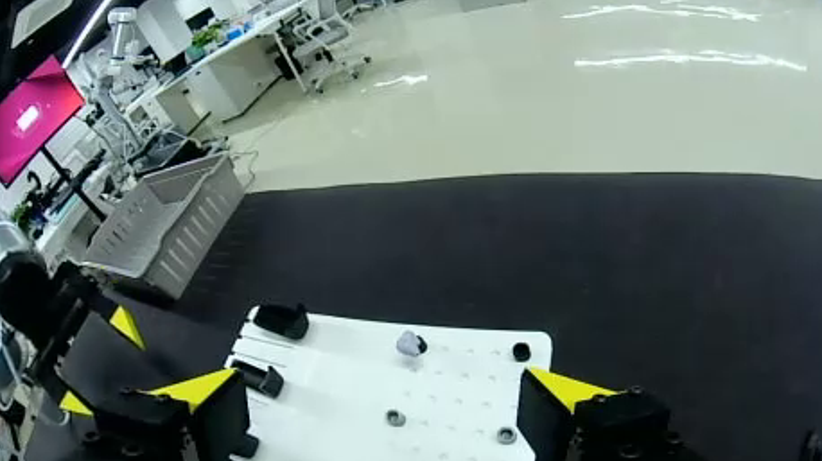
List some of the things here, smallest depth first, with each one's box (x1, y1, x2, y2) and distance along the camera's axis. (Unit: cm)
grey plastic knob: [397, 330, 427, 357]; 27.0 cm
black plastic part: [232, 361, 284, 396]; 28.8 cm
black plastic part: [253, 303, 309, 341]; 32.2 cm
grey plastic crate: [83, 154, 244, 300]; 64.9 cm
white desk: [124, 0, 307, 133]; 329.1 cm

